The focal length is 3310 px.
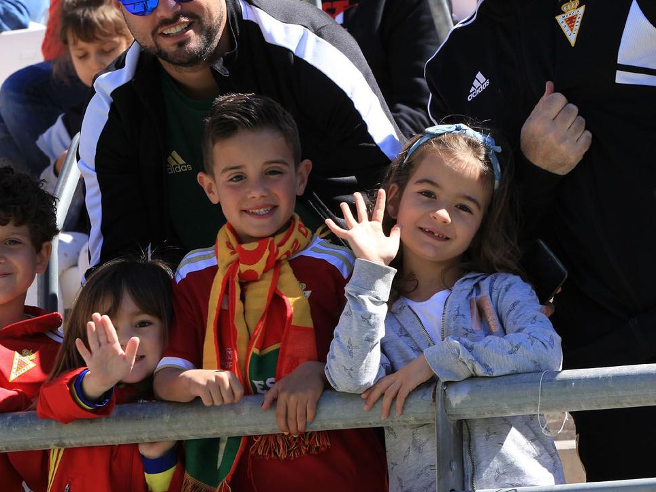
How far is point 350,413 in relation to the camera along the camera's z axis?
552cm

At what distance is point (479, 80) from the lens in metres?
6.40

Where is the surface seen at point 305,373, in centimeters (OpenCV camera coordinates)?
(-4, 22, 565)

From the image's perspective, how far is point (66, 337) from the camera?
636cm

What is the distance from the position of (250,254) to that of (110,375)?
65cm

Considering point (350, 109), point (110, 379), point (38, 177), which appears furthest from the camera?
point (38, 177)

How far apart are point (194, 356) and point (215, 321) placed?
8 centimetres

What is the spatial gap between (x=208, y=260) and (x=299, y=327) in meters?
0.44

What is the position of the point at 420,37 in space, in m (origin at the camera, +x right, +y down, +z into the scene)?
(0.24, -0.55, 8.74)

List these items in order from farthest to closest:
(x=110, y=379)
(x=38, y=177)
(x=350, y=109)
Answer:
(x=38, y=177), (x=350, y=109), (x=110, y=379)

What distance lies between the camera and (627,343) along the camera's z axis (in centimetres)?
590

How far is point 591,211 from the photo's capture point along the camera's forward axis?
6020mm

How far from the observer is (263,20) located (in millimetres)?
6949

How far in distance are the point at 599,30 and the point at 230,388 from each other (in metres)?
0.97

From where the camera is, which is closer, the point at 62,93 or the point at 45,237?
the point at 45,237

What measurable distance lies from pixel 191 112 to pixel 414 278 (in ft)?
3.49

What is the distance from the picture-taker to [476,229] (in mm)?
6061

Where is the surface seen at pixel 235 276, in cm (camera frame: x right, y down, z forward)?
(-18, 6, 627)

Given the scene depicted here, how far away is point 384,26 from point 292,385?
3366mm

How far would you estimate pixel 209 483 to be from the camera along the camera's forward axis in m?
6.05

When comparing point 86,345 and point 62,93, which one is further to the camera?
point 62,93

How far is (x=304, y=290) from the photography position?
6.25m
